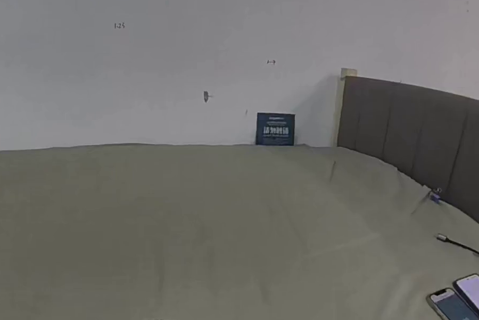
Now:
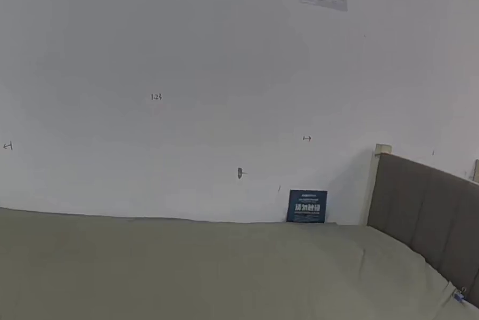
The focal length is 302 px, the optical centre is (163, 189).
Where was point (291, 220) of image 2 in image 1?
[260, 143]
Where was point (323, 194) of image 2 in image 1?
[290, 118]
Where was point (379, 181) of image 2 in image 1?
[345, 103]
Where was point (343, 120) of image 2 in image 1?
[306, 45]
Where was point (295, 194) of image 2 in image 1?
[262, 117]
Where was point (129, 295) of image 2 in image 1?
[96, 198]
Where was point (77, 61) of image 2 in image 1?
out of view
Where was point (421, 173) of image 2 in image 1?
[386, 88]
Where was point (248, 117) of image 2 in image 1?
[211, 42]
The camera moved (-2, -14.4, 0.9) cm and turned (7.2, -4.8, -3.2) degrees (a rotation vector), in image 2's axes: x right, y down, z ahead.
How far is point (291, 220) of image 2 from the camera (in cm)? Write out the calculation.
In image 1: (260, 143)
Lens distortion: too large to triangulate
Depth ~ 120.4 cm
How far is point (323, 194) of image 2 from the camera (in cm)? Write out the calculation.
In image 1: (290, 118)
Lens distortion: too large to triangulate
Depth ~ 116.7 cm
